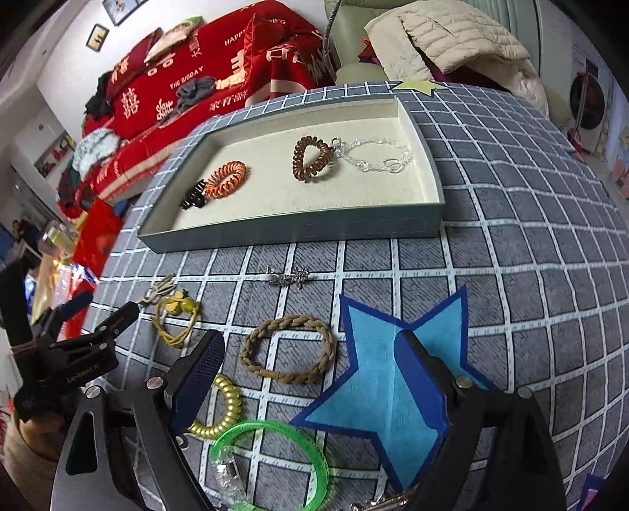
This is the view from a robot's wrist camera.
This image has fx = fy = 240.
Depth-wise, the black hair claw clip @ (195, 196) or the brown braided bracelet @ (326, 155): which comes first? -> The brown braided bracelet.
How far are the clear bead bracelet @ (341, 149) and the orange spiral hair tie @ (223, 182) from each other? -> 5.7 inches.
